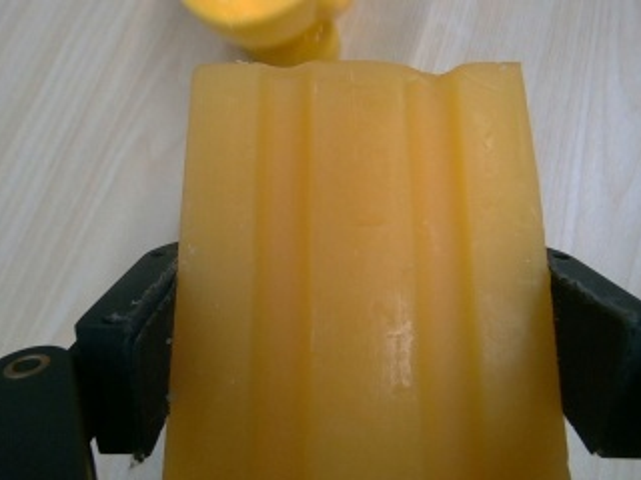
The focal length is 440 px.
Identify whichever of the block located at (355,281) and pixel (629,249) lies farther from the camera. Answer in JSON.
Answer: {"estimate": "pixel (629,249)"}
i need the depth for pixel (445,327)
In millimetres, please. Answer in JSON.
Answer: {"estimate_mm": 76}
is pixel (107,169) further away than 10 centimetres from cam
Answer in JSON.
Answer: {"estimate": true}
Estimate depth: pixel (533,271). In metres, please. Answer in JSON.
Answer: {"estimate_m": 0.078}
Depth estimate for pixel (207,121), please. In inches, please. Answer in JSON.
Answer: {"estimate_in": 3.3}
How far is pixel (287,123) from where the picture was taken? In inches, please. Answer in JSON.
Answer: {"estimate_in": 3.3}
